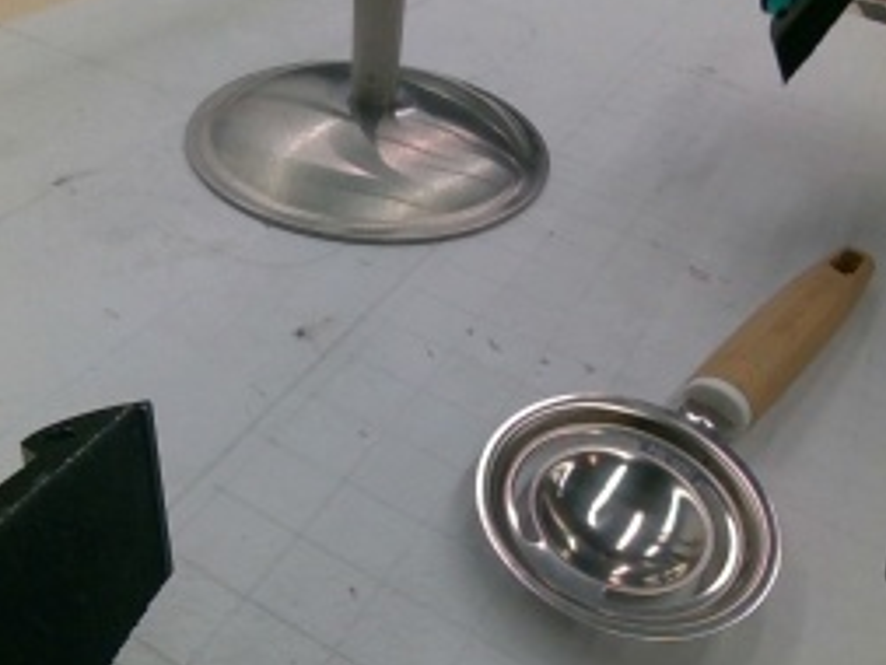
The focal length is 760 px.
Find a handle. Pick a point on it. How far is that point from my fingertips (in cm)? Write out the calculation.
Where the fingertips would meet: pixel (516, 442), depth ≈ 11.4 cm
Handle: pixel (758, 362), depth ≈ 21.9 cm
Ahead = object depth - fingertip depth = 21.9 - 11.4 = 10.5 cm
Right of the fingertips ≈ 7.9 cm
Down from the fingertips ≈ -1.6 cm
Straight-line distance = √(ahead² + right² + down²) = √(10.5² + 7.9² + (-1.6)²) = 13.2 cm
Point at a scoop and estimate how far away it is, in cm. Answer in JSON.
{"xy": [625, 509], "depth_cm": 18.9}
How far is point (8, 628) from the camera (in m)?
0.063
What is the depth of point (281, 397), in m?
0.213
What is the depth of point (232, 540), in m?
0.179
